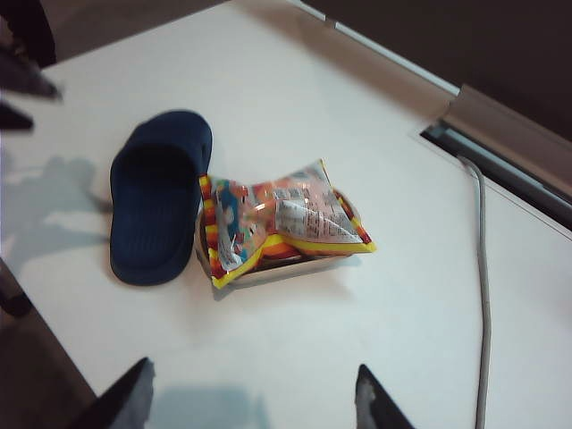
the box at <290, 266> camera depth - 17.2 inches
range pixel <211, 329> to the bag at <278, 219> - 5.5 inches
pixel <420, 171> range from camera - 24.2 inches
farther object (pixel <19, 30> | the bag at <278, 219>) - Pixel <19, 30>
